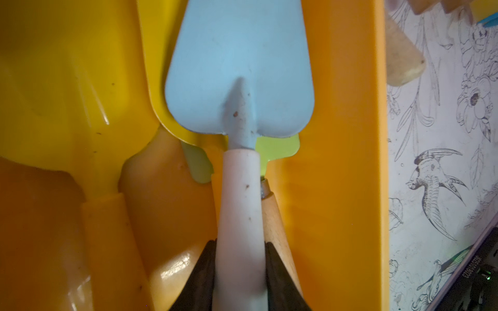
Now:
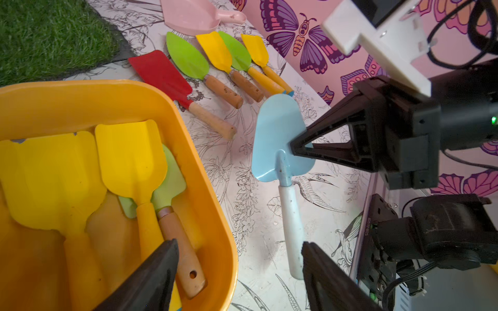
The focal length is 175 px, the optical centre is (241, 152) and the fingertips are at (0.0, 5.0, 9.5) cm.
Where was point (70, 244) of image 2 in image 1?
[93, 217]
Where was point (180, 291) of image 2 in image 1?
out of view
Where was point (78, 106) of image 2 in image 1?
out of view
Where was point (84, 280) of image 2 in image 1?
[115, 287]
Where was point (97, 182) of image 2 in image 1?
[140, 97]
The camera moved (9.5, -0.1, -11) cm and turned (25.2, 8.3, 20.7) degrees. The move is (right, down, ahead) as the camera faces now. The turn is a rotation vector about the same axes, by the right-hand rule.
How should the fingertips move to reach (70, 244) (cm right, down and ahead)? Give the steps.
In image 1: (93, 217)
Lens distortion: small
Corrected for the turn = (93, 217) rotated by (-25.2, -8.3, -20.7) degrees = (25, 464)
Parallax in y = 464 − 244 = 220 px
Pixels from centre = 464 − 152 = 312 px
Depth = (focal length × move down − pixels from centre × move ahead) / parallax = (175 × (-0.1) − 312 × (-11)) / 220 = (-17.5 − (-3432)) / 220 = 3414.5 / 220 = 15.5 cm
Right of the camera ≈ -15.1 cm
Down from the camera ≈ 7.6 cm
From the fingertips = (right, down, depth) − fingertips = (-15.1, 7.6, 15.5) − (0.0, 5.0, 9.5) = (-15.1, 2.6, 6.0) cm
Between the fingers? no
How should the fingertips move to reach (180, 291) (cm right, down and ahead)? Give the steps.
In image 1: out of view, so can't triangulate
Estimated depth ≈ 16.8 cm
Right of the camera ≈ -5.8 cm
Down from the camera ≈ 12.6 cm
From the fingertips = (right, down, depth) − fingertips = (-5.8, 12.6, 16.8) − (0.0, 5.0, 9.5) = (-5.8, 7.6, 7.3) cm
Between the fingers? no
